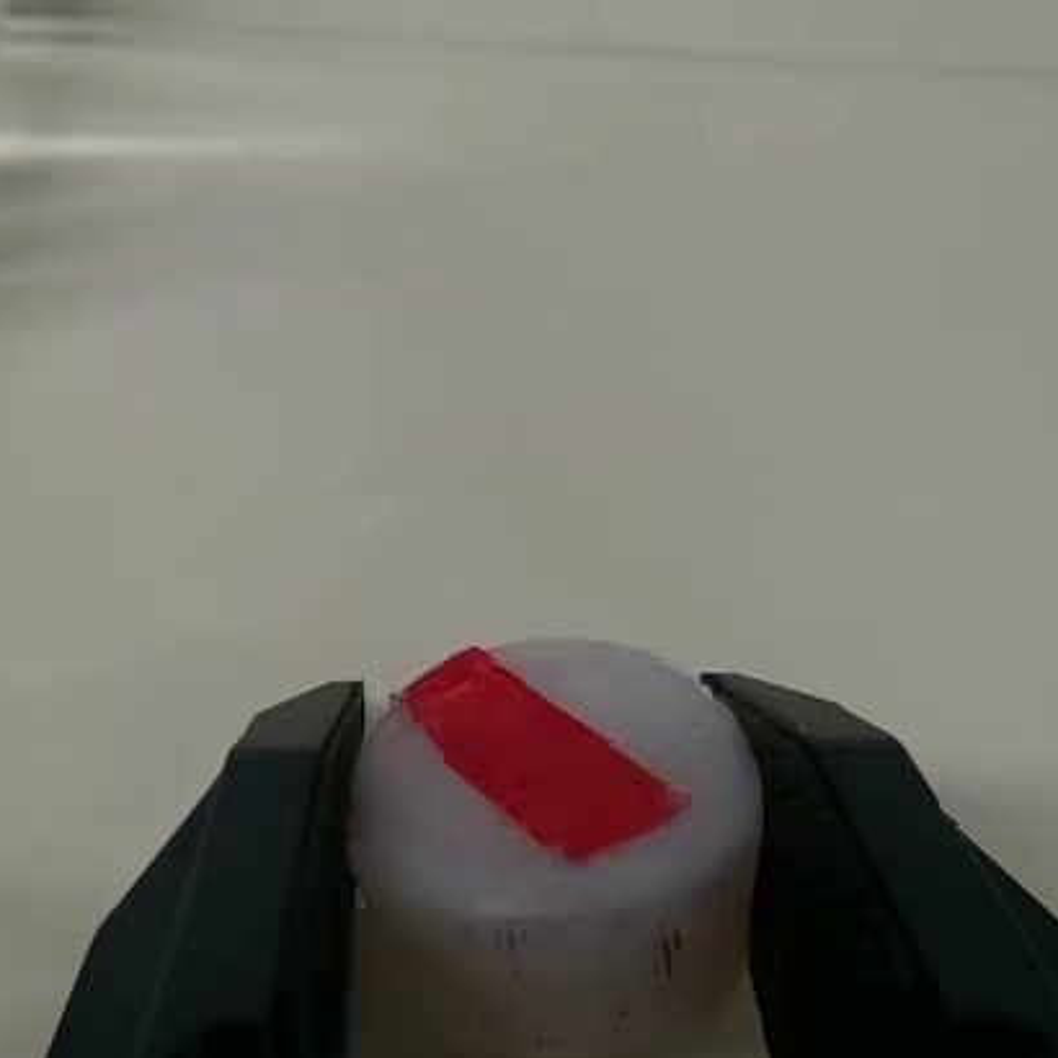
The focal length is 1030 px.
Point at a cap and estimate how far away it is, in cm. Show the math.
Position in the image: (550, 839)
Edge pixels: (354, 852), (757, 852)
Size in pixels = 757 - 354 = 403 px
True size: about 3.1 cm
Distance = focal length * true size / size in pixels = 1030 * 3.1 / 403 = 7.9 cm
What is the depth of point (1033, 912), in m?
0.065
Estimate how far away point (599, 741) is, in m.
0.081
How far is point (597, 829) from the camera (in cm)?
7.6
